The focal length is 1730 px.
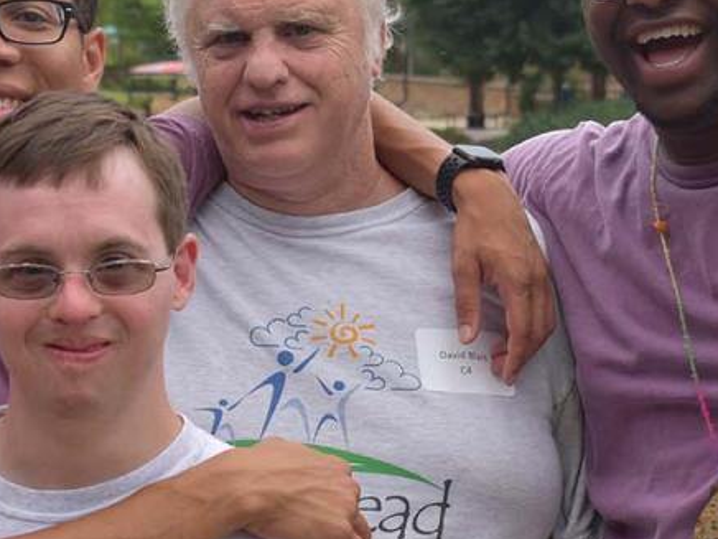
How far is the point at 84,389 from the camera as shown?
258 cm

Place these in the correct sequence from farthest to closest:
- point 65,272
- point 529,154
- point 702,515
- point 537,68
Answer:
1. point 537,68
2. point 529,154
3. point 702,515
4. point 65,272

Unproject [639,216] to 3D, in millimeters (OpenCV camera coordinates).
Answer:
(572, -109, 3563)

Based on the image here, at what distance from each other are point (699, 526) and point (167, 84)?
46274 mm

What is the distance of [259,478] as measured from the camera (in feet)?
8.76

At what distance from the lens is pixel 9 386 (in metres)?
3.00

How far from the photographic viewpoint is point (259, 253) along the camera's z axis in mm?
3491

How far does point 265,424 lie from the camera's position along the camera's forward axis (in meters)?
3.32

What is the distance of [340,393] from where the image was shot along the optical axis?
334 centimetres

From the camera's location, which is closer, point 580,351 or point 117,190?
point 117,190

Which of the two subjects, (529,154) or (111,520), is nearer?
(111,520)

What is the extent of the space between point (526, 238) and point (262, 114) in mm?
579

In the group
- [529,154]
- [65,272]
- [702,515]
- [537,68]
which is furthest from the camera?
[537,68]

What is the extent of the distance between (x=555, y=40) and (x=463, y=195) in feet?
114

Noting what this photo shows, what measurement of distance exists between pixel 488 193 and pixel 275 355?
55 cm

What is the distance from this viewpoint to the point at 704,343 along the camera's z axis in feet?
11.1

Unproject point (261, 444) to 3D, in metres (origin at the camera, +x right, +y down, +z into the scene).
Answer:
(-0.16, 0.28, 2.77)

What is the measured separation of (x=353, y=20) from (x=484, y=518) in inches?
39.7

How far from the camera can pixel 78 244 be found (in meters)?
2.59

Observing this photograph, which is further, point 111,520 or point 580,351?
point 580,351

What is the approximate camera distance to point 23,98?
10.5 feet

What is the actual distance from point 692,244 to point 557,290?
323 millimetres

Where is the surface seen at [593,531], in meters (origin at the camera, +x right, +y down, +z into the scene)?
(0.47, 0.52, 3.53)
